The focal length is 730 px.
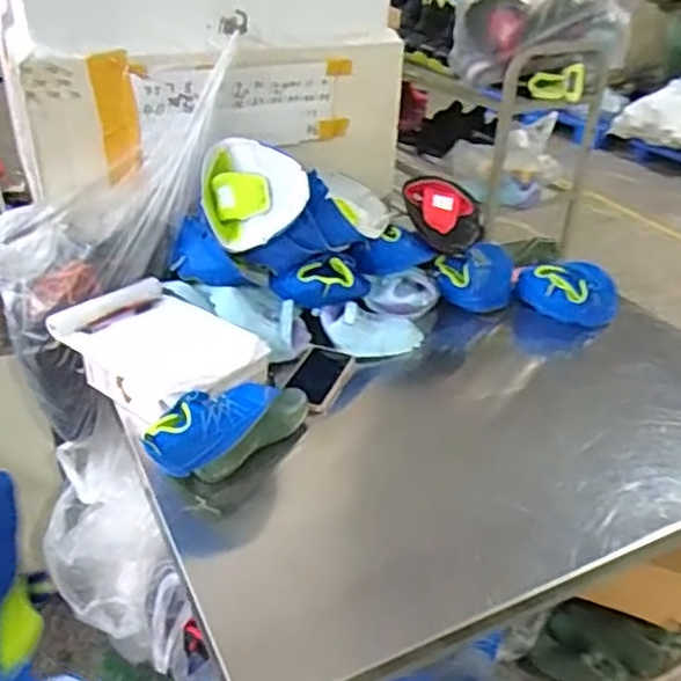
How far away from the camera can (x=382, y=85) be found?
129.0 centimetres

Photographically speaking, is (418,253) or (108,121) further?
(418,253)

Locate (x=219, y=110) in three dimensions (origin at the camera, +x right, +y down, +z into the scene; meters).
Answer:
(-0.193, -0.366, 1.160)

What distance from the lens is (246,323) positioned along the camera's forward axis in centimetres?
114.0

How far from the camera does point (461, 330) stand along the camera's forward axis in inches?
54.68

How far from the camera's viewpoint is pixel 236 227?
1227mm

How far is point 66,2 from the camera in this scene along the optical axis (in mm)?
1018

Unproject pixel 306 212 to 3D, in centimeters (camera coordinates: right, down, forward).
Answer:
(-5.6, -20.8, 118.4)

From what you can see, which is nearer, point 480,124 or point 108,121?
point 108,121

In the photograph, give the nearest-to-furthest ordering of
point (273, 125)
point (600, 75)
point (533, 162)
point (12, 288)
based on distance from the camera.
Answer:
point (12, 288) → point (273, 125) → point (600, 75) → point (533, 162)

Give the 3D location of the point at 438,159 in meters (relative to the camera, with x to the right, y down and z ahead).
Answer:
(0.255, -0.472, 1.897)

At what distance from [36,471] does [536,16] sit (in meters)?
1.369

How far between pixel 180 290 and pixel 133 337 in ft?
0.368

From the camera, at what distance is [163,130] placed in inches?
44.97

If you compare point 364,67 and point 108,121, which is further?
point 364,67

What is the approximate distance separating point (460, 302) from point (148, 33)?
0.696 meters

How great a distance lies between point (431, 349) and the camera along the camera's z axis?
55.08 inches

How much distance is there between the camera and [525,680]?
1181 millimetres

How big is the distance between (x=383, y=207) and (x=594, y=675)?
0.892m

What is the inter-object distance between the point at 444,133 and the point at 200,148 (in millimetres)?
983

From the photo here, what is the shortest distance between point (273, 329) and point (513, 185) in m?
0.792

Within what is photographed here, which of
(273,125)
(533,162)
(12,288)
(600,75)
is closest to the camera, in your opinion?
(12,288)

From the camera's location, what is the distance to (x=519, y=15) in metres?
1.468
